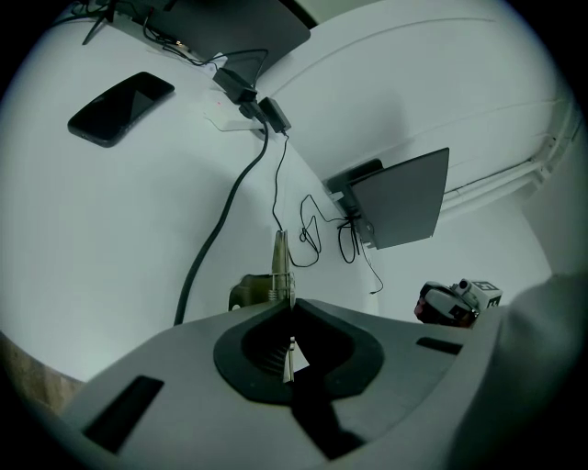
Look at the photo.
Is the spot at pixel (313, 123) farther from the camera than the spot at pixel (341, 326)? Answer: yes
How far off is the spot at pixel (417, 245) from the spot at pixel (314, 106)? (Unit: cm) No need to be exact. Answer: 125
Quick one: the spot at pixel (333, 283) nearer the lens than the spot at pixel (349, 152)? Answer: yes
